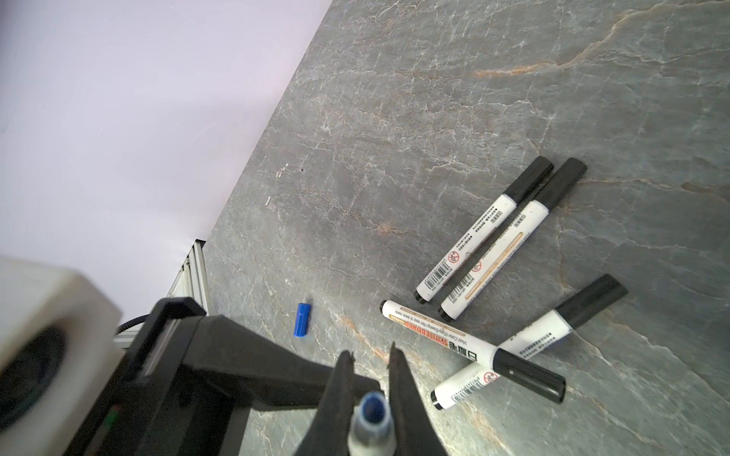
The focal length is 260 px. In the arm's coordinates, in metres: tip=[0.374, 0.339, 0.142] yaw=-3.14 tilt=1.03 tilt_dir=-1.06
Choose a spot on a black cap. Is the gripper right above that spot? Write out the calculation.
Black cap: pixel (604, 292)
Going straight down, the gripper lands at: (465, 349)
Error right in the image: about 0.078 m
Error up in the image: about 0.029 m
Image right, in the arm's axes = (cos(yaw), sin(yaw)) = (cos(-3.14), sin(-3.14)) = (-1.000, -0.002)
Image up, in the arm's axes = (-sin(yaw), cos(yaw)) = (0.002, -1.000)
Move = error right * image right + error up * image up = 0.078 * (-1.000, -0.002) + 0.029 * (0.002, -1.000) = (-0.078, -0.029) m
Goal = tip + move = (0.374, 0.339) + (-0.078, -0.029) = (0.296, 0.310) m
Distance to move = sqrt((-0.078)^2 + (-0.029)^2) = 0.083 m
Lined up (within 0.02 m)? 0.083 >= 0.02, so no
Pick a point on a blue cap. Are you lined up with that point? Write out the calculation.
Blue cap: pixel (302, 311)
Going straight down, the gripper lands at: (465, 349)
Error right in the image: about -0.200 m
Error up in the image: about 0.031 m
Image right, in the arm's axes = (cos(yaw), sin(yaw)) = (cos(-3.14), sin(-3.14)) = (-1.000, -0.002)
Image up, in the arm's axes = (-sin(yaw), cos(yaw)) = (0.002, -1.000)
Move = error right * image right + error up * image up = -0.200 * (-1.000, -0.002) + 0.031 * (0.002, -1.000) = (0.200, -0.031) m
Goal = tip + move = (0.374, 0.339) + (0.200, -0.031) = (0.574, 0.308) m
Distance to move = sqrt(0.200^2 + (-0.031)^2) = 0.202 m
Lined up (within 0.02 m)? 0.202 >= 0.02, so no
